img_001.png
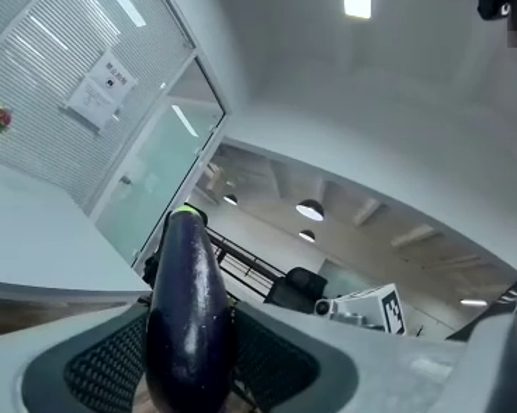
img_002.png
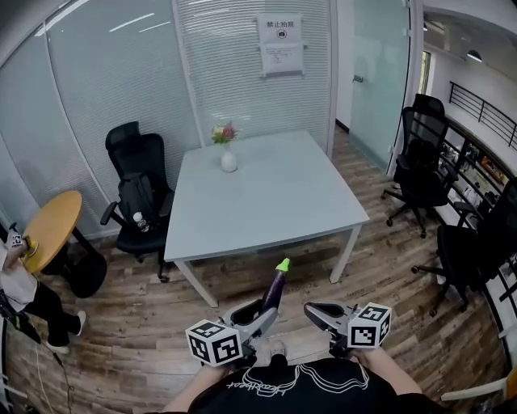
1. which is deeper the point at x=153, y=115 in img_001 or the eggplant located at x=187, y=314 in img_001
point at x=153, y=115 in img_001
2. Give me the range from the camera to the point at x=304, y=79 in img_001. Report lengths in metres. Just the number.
2.66
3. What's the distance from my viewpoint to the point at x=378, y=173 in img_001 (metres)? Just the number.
2.06
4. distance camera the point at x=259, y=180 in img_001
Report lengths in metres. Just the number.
5.98
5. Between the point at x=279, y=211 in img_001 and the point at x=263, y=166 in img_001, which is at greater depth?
point at x=279, y=211 in img_001
